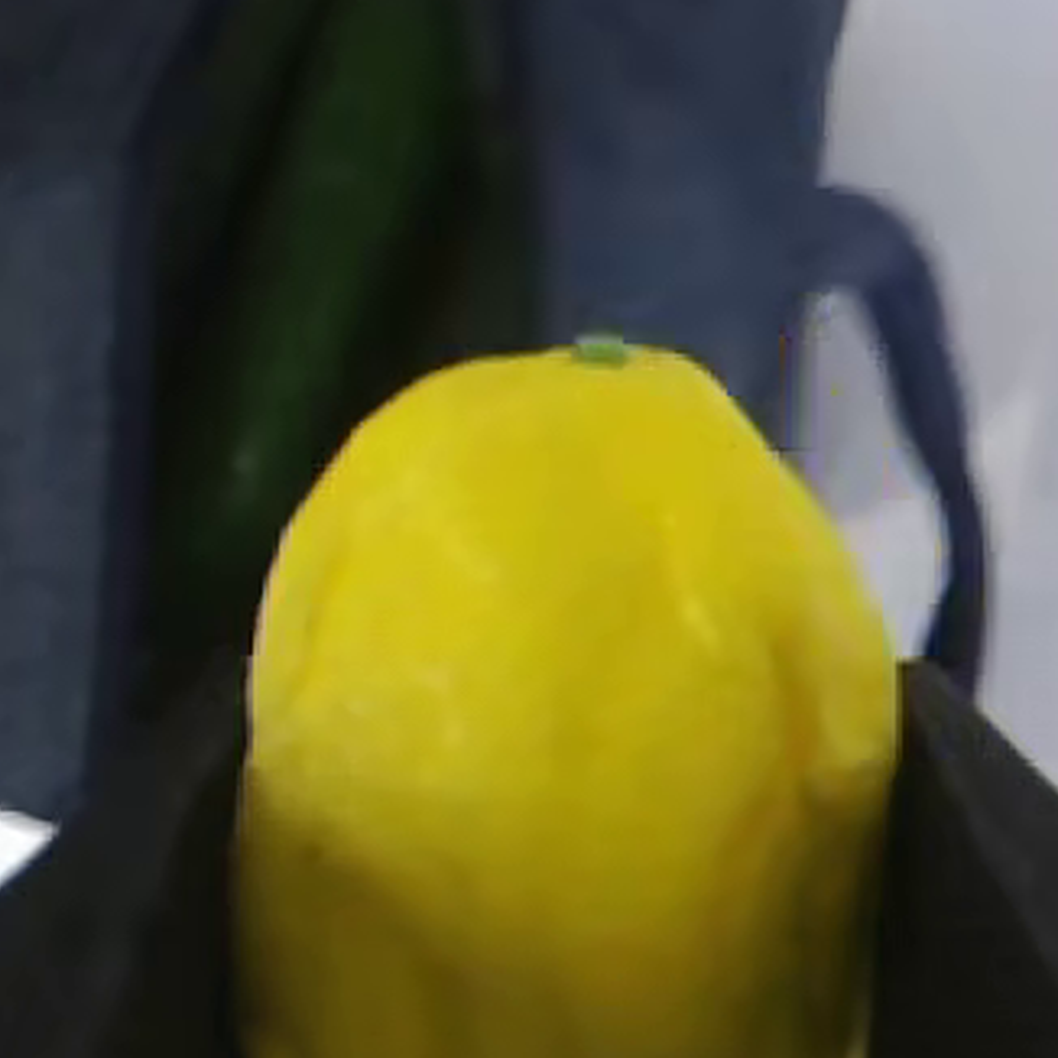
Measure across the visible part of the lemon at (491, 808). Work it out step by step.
Physical size ≈ 4.1 cm
Opposite edges: (244, 786), (877, 843)
Size in pixels = √((877 - 244)² + (843 - 786)²) = 636 px
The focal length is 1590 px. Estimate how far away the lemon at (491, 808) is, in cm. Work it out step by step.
Depth = focal length × physical size / size in pixels = 1590 × 4.1 / 636 = 10.2 cm
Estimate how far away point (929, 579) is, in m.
0.392
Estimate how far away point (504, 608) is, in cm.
9.6
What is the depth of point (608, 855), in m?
0.093
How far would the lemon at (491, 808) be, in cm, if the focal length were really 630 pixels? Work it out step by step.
Depth = focal length × physical size / size in pixels = 630 × 4.1 / 636 = 4.1 cm
